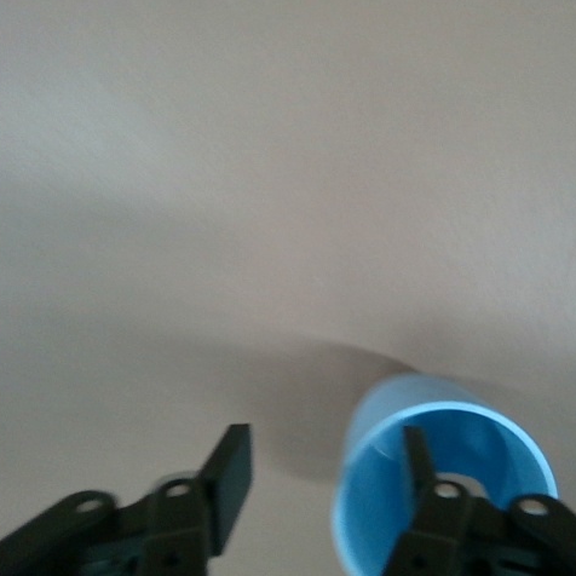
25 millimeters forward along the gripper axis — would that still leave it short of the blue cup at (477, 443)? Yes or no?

Yes.

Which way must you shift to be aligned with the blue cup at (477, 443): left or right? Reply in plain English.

To line up with the blue cup at (477, 443), the gripper must shift right.

